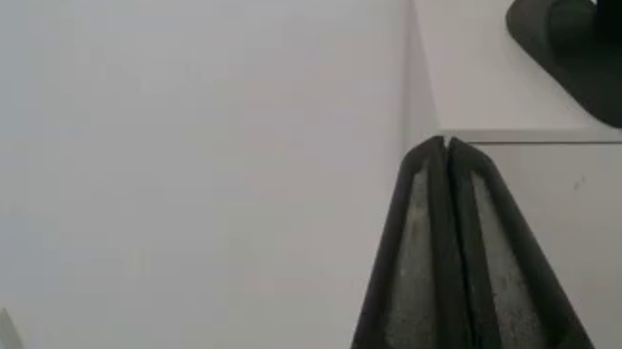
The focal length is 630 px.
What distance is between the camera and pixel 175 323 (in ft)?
2.483

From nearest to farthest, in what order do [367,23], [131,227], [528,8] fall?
1. [528,8]
2. [367,23]
3. [131,227]

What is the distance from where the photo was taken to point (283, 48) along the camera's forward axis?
0.554 m

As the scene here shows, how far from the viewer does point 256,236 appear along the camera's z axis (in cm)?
67.4

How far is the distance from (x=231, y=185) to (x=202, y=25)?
0.163m

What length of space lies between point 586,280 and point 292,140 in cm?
31.7

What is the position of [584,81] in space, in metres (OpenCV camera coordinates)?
(0.148, -0.051, 0.325)

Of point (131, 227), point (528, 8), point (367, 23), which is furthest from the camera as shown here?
point (131, 227)

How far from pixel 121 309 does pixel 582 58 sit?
0.588 m

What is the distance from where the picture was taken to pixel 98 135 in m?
0.614

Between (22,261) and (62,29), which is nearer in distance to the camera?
(62,29)

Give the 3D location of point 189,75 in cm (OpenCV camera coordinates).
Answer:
(-10.5, -8.7, 57.4)

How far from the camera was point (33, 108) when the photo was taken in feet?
1.979

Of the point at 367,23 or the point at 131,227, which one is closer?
the point at 367,23

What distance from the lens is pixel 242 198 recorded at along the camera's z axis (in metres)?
0.646

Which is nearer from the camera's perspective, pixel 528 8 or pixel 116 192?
pixel 528 8

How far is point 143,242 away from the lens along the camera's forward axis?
685 millimetres

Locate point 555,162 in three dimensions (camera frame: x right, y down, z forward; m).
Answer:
(0.128, -0.007, 0.315)

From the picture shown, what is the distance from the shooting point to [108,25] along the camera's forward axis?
1.815ft

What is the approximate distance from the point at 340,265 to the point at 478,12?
34.0cm

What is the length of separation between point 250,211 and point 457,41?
32.2 centimetres

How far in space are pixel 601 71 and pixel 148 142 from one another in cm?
42.1

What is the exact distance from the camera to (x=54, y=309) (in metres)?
0.751
